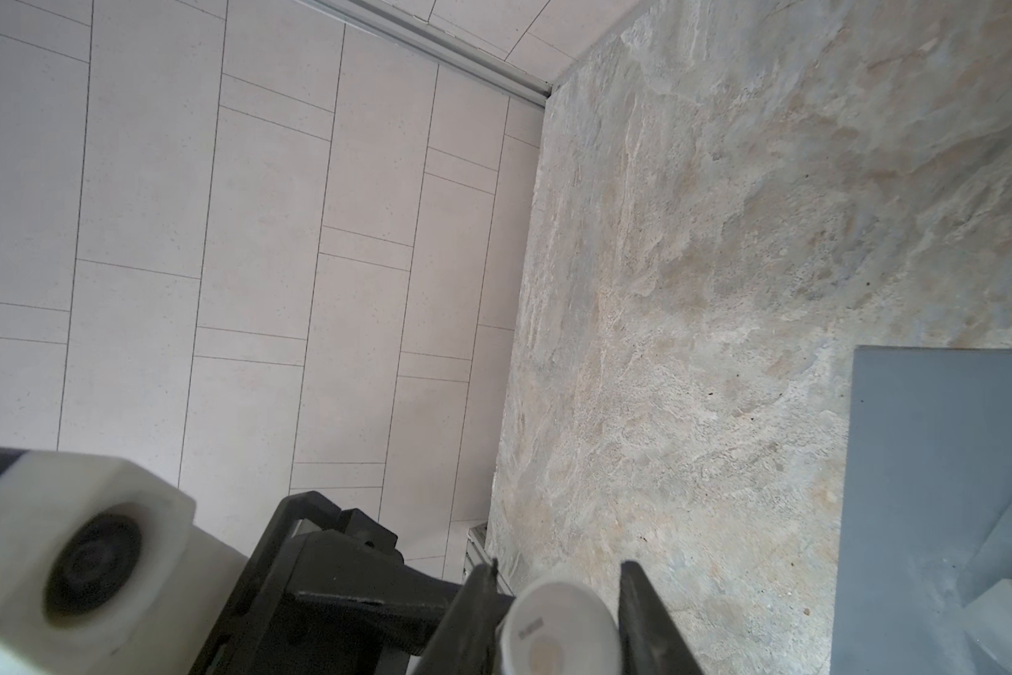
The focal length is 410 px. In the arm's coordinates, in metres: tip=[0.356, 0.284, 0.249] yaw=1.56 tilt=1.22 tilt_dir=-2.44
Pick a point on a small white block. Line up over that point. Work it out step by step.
Small white block: at (1011, 625)
Where the gripper would land: (953, 539)
Offset right in the picture ≈ 0.017 m
Offset up in the picture ≈ -0.029 m
Picture right, in the arm's axes = (cos(yaw), sin(yaw)) = (cos(1.56), sin(1.56)) = (0.011, 1.000)
Picture up, in the arm's axes = (-sin(yaw), cos(yaw)) = (-1.000, 0.011)
Move = offset right × picture right + offset up × picture up = 0.017 × (0.011, 1.000) + (-0.029) × (-1.000, 0.011) = (0.029, 0.017) m
New position = tip + move = (0.356, 0.284) + (0.029, 0.017) = (0.385, 0.301) m
Length of the move = √(0.029² + 0.017²) = 0.034 m
Lined up before moving (within 0.02 m)? 0.034 ≥ 0.02, so no
